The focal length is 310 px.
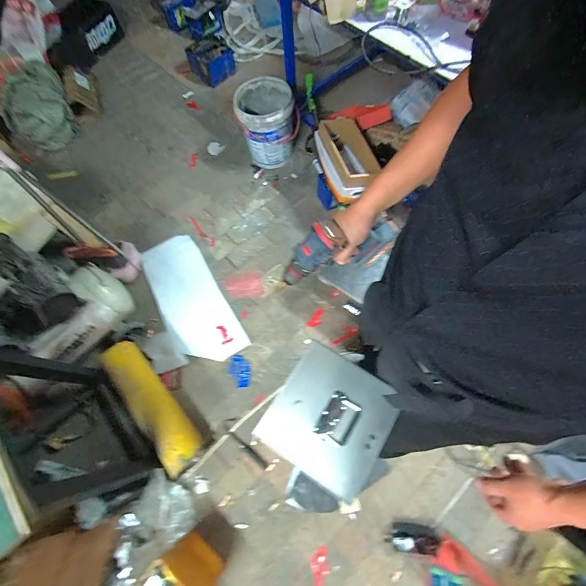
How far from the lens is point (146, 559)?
112.2 cm

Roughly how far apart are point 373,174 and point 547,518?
144.1cm

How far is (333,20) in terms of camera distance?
111.6 cm

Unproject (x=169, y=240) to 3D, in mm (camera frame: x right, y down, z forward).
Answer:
(-655, -277, 1633)

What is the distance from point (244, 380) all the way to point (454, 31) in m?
1.512

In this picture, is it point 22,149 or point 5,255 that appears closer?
point 5,255

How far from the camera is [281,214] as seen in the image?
5.514 feet

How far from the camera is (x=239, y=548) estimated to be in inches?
44.53

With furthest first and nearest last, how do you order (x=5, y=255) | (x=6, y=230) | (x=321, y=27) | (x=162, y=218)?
(x=321, y=27) → (x=162, y=218) → (x=6, y=230) → (x=5, y=255)

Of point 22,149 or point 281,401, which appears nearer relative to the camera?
point 281,401

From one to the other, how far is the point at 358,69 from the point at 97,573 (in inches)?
109.68

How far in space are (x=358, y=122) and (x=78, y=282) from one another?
1.468 m

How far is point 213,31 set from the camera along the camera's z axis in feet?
7.171

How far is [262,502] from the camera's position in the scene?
47.02 inches

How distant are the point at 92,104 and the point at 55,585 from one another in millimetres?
2608

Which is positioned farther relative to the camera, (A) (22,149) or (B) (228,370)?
(A) (22,149)

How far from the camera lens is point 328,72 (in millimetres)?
1801

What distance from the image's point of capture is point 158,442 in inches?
46.96

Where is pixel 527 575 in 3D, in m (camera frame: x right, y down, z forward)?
(0.750, 0.905, 0.982)

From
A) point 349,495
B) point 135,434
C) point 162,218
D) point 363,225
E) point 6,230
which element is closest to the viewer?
point 363,225

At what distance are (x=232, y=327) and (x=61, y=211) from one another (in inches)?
34.46

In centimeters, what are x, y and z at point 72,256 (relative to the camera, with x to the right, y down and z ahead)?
(-105.3, -17.2, 146.5)

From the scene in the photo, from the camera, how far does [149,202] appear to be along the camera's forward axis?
5.814ft
